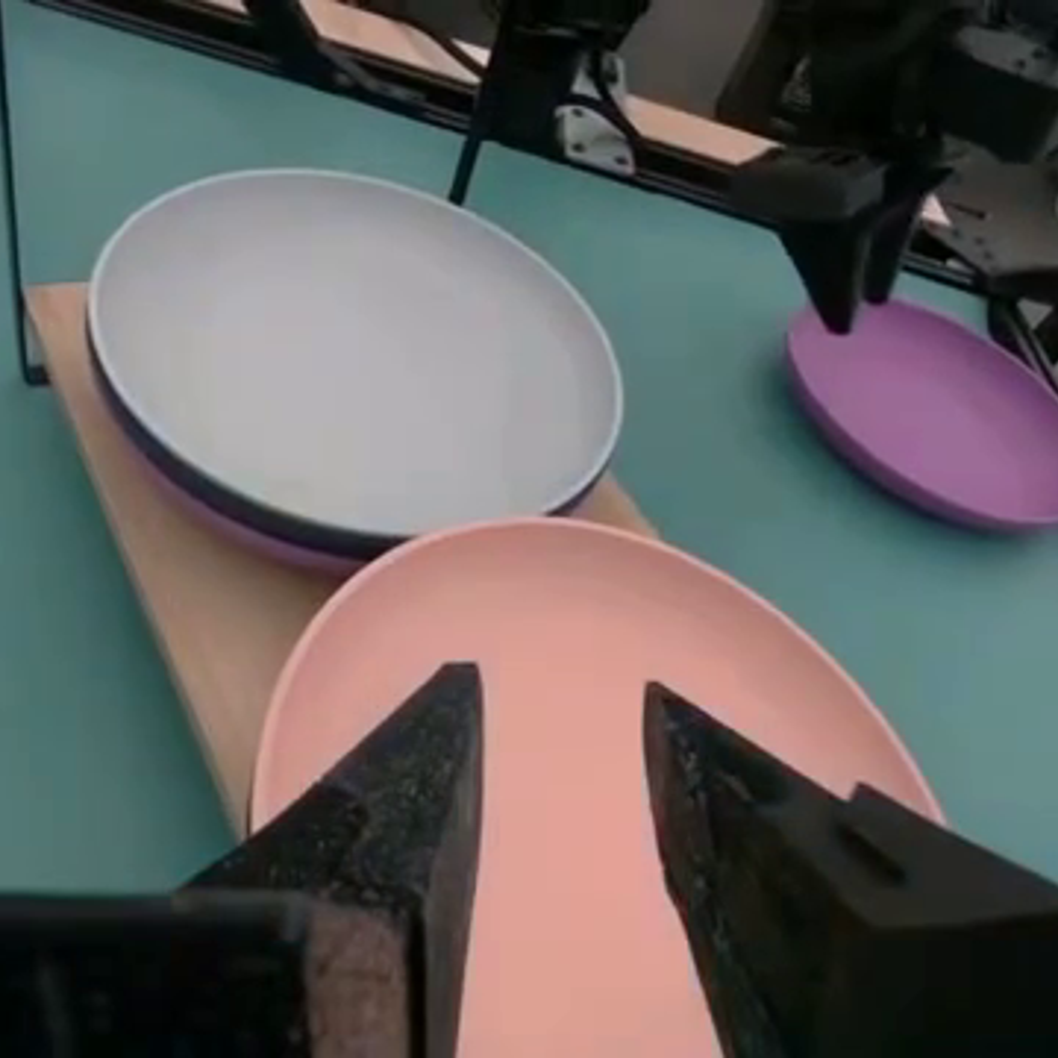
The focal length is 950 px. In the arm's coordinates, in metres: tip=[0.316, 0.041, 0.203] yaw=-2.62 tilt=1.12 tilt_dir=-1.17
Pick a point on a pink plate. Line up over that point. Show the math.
Pink plate: at (559, 601)
Where the gripper would land: below the image
Offset right in the image ≈ 0.049 m
Offset up in the image ≈ 0.118 m
Image right, in the arm's axes = (cos(yaw), sin(yaw)) = (cos(-2.62), sin(-2.62)) = (-0.867, -0.498)
Image up, in the arm's axes = (-sin(yaw), cos(yaw)) = (0.498, -0.867)
Move = offset right × image right + offset up × image up = 0.049 × (-0.867, -0.498) + 0.118 × (0.498, -0.867) = (0.016, -0.127) m
Target = tip + move = (0.316, 0.041) + (0.016, -0.127) = (0.332, -0.086) m
Length of the move = √(0.016² + (-0.127)²) = 0.128 m
Lined up before moving (within 0.02 m)? 0.128 ≥ 0.02, so no
